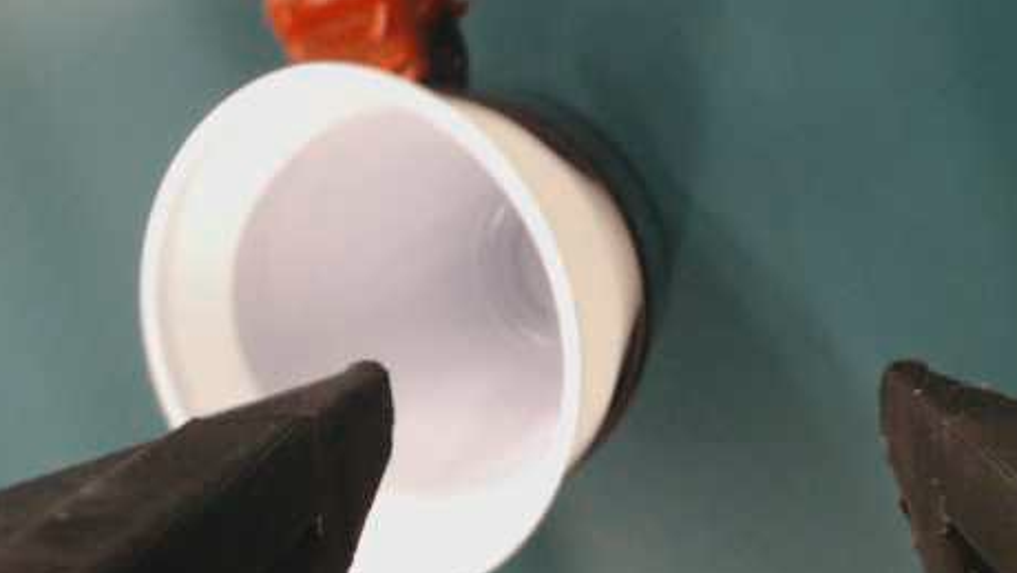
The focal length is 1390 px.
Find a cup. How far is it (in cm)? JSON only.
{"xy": [346, 215], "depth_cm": 24.9}
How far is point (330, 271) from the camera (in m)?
0.249
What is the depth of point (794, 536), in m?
0.302
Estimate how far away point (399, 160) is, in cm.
25.1
